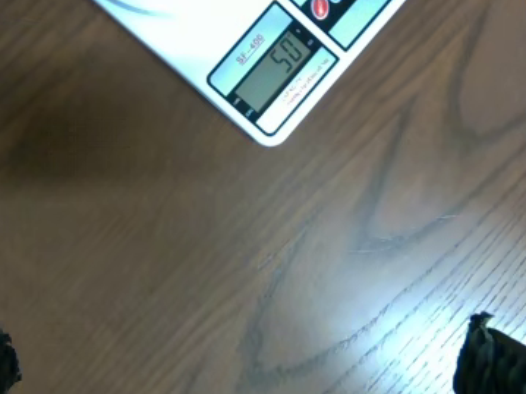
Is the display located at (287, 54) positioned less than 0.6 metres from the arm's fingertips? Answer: Yep.
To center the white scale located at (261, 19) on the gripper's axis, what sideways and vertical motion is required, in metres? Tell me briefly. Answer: Go 0.015 metres right and 0.035 metres up.
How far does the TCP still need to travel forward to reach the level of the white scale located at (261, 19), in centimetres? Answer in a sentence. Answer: The approach-axis offset between the TCP and the white scale located at (261, 19) is 24.1 centimetres.
